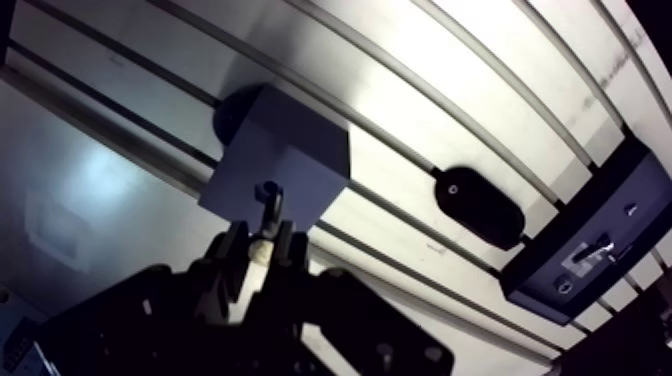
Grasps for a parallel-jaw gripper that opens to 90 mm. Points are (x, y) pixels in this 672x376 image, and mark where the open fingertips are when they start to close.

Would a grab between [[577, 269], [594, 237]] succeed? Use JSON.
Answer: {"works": false, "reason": "slips"}

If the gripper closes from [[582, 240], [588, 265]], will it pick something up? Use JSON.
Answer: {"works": true}

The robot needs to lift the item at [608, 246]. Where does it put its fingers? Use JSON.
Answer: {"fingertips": [[592, 232], [593, 262]]}

